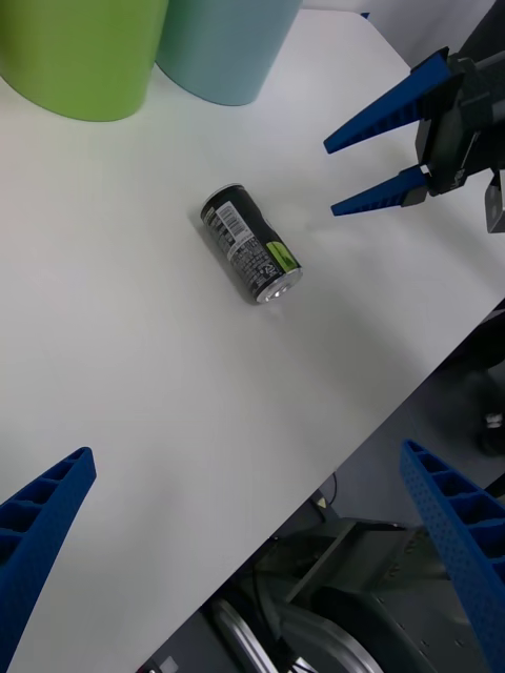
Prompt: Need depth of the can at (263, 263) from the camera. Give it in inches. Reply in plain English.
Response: The distance from the camera to the can at (263, 263) is 14.4 in.

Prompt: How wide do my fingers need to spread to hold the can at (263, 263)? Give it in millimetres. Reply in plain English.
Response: Width-wise, the can at (263, 263) comes in at 48 mm.

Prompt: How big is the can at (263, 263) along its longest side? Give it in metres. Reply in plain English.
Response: The overall length of the can at (263, 263) works out to 0.111 m.

